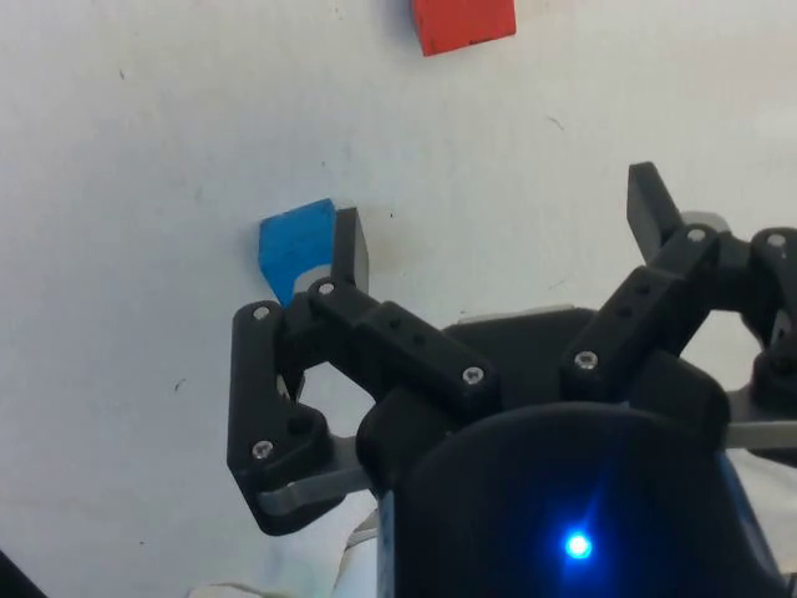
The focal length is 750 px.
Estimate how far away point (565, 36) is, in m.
0.443
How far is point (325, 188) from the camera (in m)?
0.490
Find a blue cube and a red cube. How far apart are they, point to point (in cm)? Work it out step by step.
Blue cube: at (295, 243), depth ≈ 46.5 cm
Red cube: at (463, 24), depth ≈ 38.3 cm
Difference in the image plane ≈ 14.1 cm
Depth difference = 46.5 - 38.3 = 8.2 cm
Total distance = sqrt(difference in the image plane^2 + depth difference^2) = sqrt(14.1^2 + 8.2^2) = 16.3 cm
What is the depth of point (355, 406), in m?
0.623
